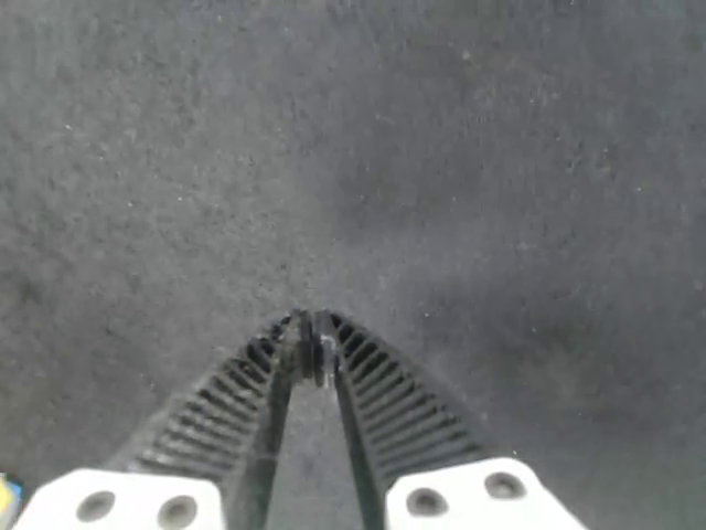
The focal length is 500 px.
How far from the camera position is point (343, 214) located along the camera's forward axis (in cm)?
15.0

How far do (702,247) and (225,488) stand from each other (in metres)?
0.150

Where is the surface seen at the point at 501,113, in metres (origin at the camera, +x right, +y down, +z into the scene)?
(0.044, -0.041, 0.144)

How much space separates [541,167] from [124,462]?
0.129m

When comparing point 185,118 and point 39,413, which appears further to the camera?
point 39,413

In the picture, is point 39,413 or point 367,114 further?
point 39,413

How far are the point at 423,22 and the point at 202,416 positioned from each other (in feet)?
0.379

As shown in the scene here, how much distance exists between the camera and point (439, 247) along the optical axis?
0.152m

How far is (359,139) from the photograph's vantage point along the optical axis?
14.6 centimetres

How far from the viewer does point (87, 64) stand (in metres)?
0.143

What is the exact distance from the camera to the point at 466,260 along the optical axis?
0.153m

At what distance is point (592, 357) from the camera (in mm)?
159

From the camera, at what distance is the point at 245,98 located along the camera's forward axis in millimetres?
144

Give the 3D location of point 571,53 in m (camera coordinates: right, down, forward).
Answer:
(0.063, -0.057, 0.141)

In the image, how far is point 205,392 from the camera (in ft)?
0.322

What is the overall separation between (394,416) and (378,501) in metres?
0.018

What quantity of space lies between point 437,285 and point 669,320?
2.86 inches

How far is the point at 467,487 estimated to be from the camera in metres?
0.075

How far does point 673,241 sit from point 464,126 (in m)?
0.072

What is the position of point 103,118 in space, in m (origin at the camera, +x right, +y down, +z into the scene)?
(-0.071, -0.040, 0.146)
